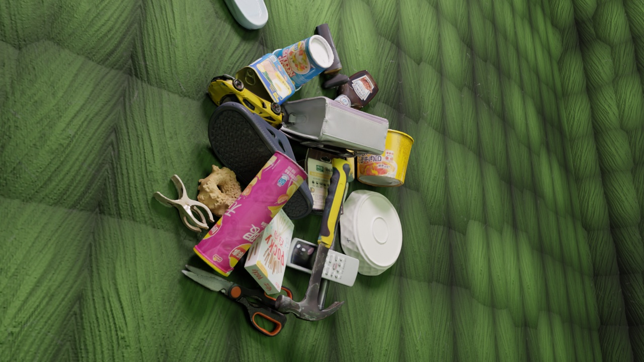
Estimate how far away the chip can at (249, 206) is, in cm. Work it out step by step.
Edges: (295, 162), (208, 265)
Physical size across the line of sight: about 22.1 cm
Apparent size = sqrt((295 - 208)^2 + (265 - 162)^2) = 135 px
Focal length: about 460 px
Depth = focal length * physical size / apparent size = 460 * 22.1 / 135 = 75.3 cm
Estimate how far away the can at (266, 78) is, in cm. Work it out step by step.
Edges: (252, 62), (281, 104)
Physical size across the line of sight: about 10.1 cm
Apparent size = sqrt((281 - 252)^2 + (104 - 62)^2) = 51 px
Depth = focal length * physical size / apparent size = 460 * 10.1 / 51 = 91.1 cm
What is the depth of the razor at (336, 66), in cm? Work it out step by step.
Edges: (316, 26), (339, 86)
Physical size across the line of sight: about 15.2 cm
Apparent size = sqrt((339 - 316)^2 + (86 - 26)^2) = 64 px
Depth = focal length * physical size / apparent size = 460 * 15.2 / 64 = 109.2 cm
